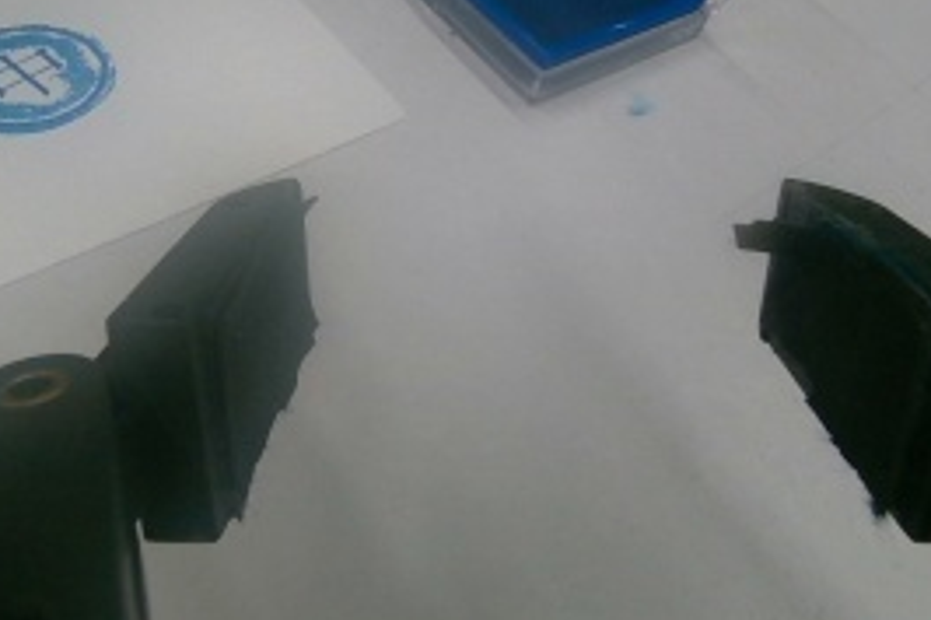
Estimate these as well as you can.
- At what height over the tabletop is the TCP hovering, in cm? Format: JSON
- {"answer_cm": 6.7}
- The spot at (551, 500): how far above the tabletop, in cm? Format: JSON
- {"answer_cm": 0.0}
